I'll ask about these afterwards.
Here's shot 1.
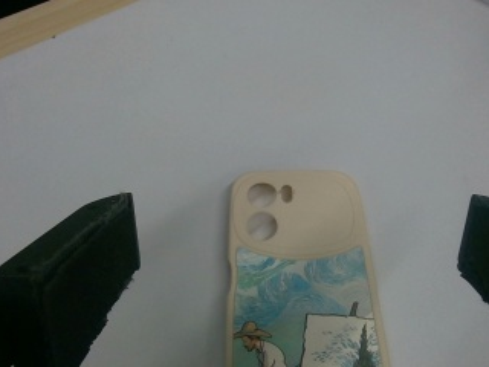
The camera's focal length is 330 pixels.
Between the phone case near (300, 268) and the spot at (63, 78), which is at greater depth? the spot at (63, 78)
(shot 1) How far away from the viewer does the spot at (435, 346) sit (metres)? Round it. roughly 0.17 m
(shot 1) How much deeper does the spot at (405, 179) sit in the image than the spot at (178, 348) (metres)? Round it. roughly 0.04 m
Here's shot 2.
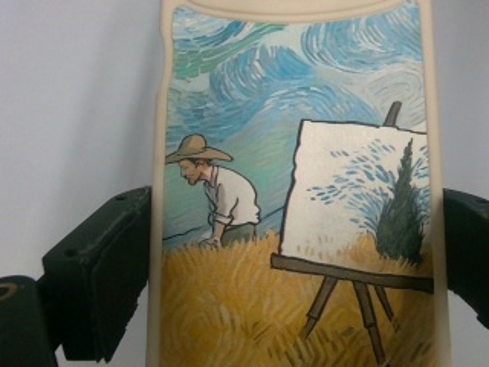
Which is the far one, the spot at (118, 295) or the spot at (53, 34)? the spot at (53, 34)
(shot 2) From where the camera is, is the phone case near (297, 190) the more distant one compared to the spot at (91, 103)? no
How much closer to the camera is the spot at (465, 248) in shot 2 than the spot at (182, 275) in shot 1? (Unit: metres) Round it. 0.13 m
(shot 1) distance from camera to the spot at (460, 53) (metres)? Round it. roughly 0.28 m
